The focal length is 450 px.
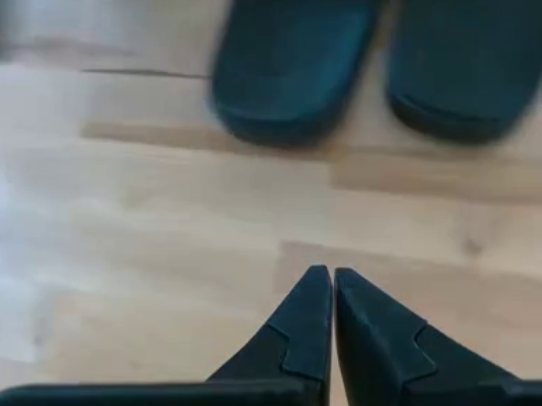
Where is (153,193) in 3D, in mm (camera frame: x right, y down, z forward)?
(-66, -5, 257)

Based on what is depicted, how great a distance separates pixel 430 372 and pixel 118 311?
215 millimetres

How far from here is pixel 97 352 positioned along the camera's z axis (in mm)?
241

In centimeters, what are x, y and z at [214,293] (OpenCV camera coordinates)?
(-2.9, 4.6, 23.4)

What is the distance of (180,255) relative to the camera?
243 millimetres

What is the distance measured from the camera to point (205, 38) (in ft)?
0.90

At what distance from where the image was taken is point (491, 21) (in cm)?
20.6

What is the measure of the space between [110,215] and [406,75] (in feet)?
0.58

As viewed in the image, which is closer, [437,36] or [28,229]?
[437,36]

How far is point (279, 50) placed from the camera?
228 millimetres

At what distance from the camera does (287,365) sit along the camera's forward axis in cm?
6.1

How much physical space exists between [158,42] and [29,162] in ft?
0.35

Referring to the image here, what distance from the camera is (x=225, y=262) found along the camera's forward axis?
0.24 meters

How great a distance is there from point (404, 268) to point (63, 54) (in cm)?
24.9

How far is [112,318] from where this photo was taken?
24.4cm

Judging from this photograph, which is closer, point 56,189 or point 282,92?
point 282,92

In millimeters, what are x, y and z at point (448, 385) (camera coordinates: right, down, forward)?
(22, 23, 55)

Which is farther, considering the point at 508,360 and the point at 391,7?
the point at 391,7

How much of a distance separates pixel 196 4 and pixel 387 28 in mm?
120

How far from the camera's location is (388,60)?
215mm

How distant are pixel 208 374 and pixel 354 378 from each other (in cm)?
15.6
